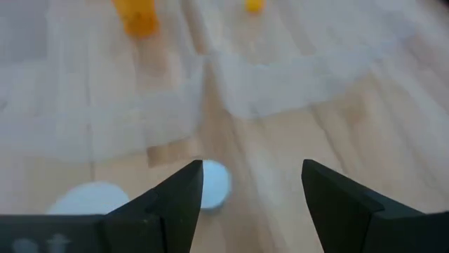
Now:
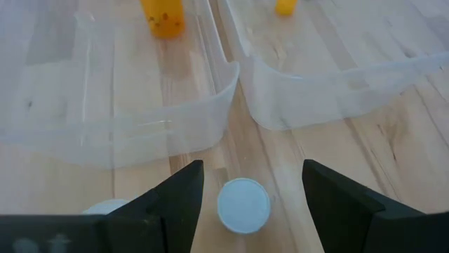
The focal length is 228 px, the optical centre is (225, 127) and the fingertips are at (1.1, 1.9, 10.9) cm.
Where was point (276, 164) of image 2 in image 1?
[248, 152]
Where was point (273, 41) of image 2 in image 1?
[243, 36]
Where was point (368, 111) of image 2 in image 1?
[330, 97]
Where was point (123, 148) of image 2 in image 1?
[102, 141]
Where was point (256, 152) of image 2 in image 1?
[229, 142]
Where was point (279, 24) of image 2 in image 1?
[249, 20]
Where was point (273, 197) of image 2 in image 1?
[245, 182]
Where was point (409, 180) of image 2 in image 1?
[368, 161]
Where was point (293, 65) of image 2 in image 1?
[261, 57]
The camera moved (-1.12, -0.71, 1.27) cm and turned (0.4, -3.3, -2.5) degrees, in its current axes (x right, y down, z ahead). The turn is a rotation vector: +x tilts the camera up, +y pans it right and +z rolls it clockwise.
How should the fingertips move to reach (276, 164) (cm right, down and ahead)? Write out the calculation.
Match in image 1: (248, 152)
Lens distortion: small
Corrected for the turn = (248, 152) rotated by (-0.4, 3.3, 2.5) degrees = (260, 155)
Parallax in x = 260 - 276 = -16 px
Pixels from centre = 260 - 225 = 35 px
Depth = (focal length * move right - pixels from centre * move ahead) / parallax = (228 * (-1.12) - 35 * 1.27) / (-16) = (-255.36 - 44.45) / (-16) = -299.81 / (-16) = 18.7 cm
Right of the camera = (x - centre x) * depth / focal length = (276 - 225) * 18.7 / 228 = 4.2 cm
Down from the camera = (y - centre y) * depth / focal length = (164 - 127) * 18.7 / 228 = 3.0 cm
Offset = (right, down, depth) - fingertips = (4.2, 3.0, 18.7) - (1.1, 1.9, 10.9) = (3.1, 1.1, 7.8) cm
Between the fingers? no
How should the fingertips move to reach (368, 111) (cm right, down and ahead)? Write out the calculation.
Match in image 1: (330, 97)
Lens distortion: small
Corrected for the turn = (330, 97) rotated by (-0.4, 3.3, 2.5) degrees = (347, 103)
Parallax in x = 347 - 368 = -21 px
Pixels from centre = 347 - 225 = 122 px
Depth = (focal length * move right - pixels from centre * move ahead) / parallax = (228 * (-1.12) - 122 * 1.27) / (-21) = (-255.36 - 154.94) / (-21) = -410.3 / (-21) = 19.5 cm
Right of the camera: about 12.4 cm
Down from the camera: about -1.4 cm
Offset = (right, down, depth) - fingertips = (12.4, -1.4, 19.5) - (1.1, 1.9, 10.9) = (11.3, -3.3, 8.6) cm
Between the fingers? no
